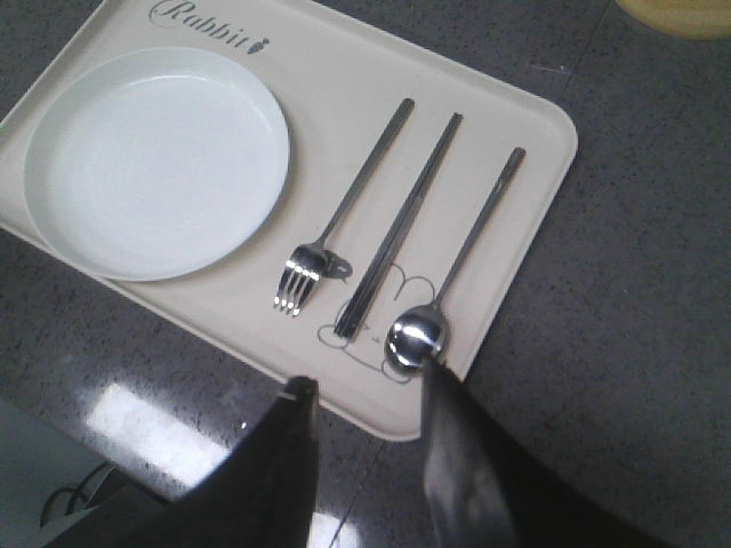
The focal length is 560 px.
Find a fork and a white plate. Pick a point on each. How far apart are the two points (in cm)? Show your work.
Fork: pixel (311, 262), depth ~ 36.7 cm
White plate: pixel (158, 159), depth ~ 40.7 cm
Difference across the image ~ 13.6 cm
Depth difference = 40.7 - 36.7 = 4.0 cm
Total distance = sqrt(difference across the image**2 + depth difference**2) = sqrt(13.6**2 + 4.0**2) = 14.2 cm
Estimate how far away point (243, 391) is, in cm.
35.7
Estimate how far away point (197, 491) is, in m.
0.073
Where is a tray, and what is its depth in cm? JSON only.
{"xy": [338, 74], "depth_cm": 42.8}
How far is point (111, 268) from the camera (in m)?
0.372
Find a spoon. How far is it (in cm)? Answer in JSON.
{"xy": [417, 336], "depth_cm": 35.2}
